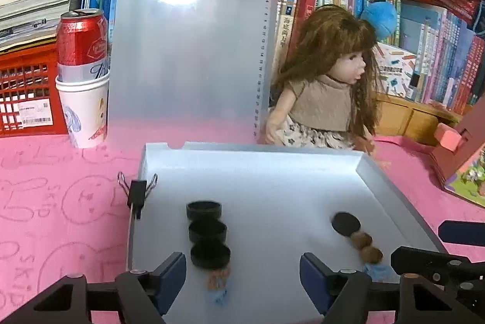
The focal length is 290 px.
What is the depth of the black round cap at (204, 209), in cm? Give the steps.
Real size ~ 3.2 cm
Edges: (186, 210), (221, 209)
Size in pixels = sqrt((221 - 186)**2 + (210 - 209)**2) = 35 px
Distance = focal length * real size / size in pixels = 290 * 3.2 / 35 = 26.5 cm
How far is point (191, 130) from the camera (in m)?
0.379
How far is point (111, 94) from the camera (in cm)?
33.3
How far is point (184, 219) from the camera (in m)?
0.270
